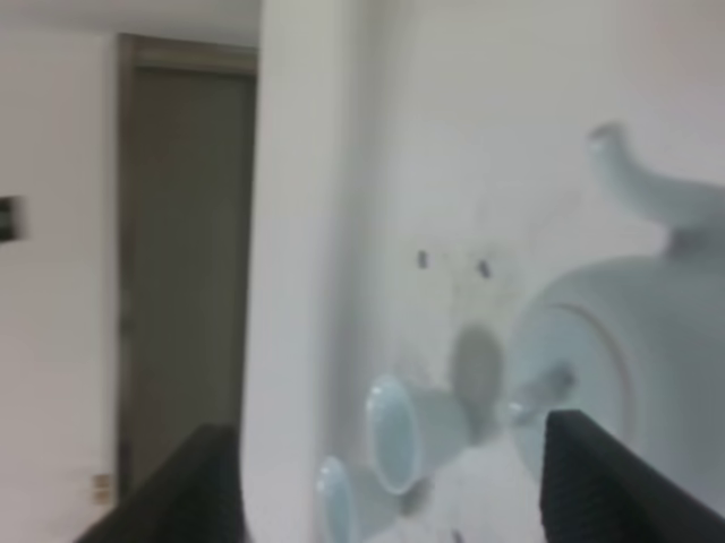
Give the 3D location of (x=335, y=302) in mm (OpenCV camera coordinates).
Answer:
(-23, 22, 543)

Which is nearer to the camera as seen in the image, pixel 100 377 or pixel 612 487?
pixel 612 487

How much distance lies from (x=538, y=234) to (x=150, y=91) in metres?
1.321

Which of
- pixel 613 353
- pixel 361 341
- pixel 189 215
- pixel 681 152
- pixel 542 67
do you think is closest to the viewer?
pixel 613 353

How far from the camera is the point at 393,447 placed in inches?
14.20

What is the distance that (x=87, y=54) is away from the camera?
1186 millimetres

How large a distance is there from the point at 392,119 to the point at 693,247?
29.4cm

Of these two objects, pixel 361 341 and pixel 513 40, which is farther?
pixel 361 341

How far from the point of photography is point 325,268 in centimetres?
56.4

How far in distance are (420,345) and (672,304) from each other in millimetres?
257

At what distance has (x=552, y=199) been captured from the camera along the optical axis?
0.297 metres

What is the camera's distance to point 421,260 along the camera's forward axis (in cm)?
40.8

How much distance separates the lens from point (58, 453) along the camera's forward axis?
1.306 metres

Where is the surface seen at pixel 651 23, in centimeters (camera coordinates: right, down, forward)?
(10.1, -8.8, 24.5)

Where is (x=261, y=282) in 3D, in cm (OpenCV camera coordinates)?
(-11.4, 0.9, 75.3)

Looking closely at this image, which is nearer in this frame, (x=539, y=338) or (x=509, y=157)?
(x=539, y=338)

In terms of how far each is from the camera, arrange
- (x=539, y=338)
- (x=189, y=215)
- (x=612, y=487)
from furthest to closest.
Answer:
(x=189, y=215)
(x=539, y=338)
(x=612, y=487)

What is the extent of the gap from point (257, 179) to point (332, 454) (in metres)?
0.338

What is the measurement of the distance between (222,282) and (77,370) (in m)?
0.396

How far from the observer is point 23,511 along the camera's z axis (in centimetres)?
129.4

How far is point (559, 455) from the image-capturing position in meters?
0.113

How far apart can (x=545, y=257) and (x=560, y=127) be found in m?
0.056

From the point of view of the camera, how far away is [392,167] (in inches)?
17.50
